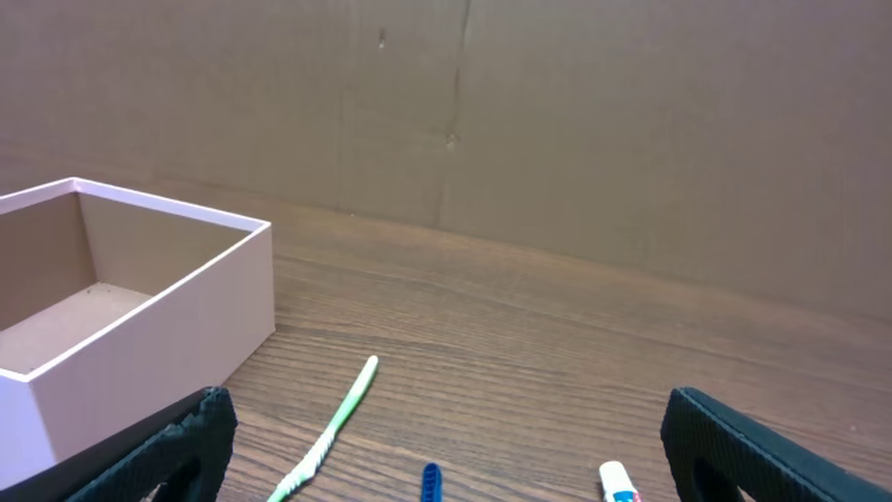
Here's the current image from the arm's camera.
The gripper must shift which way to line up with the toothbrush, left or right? Left
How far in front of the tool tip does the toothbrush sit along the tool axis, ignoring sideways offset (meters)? 0.116 meters
